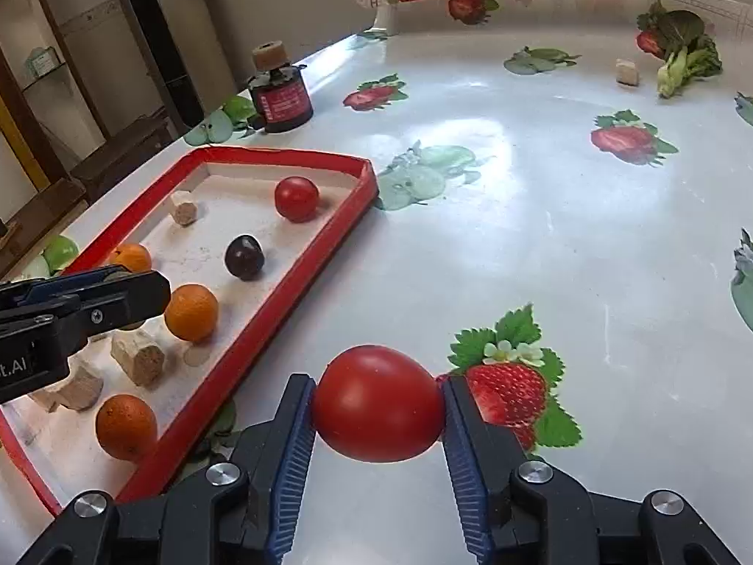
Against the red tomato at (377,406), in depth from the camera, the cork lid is farther.
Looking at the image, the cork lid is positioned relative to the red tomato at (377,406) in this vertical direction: up.
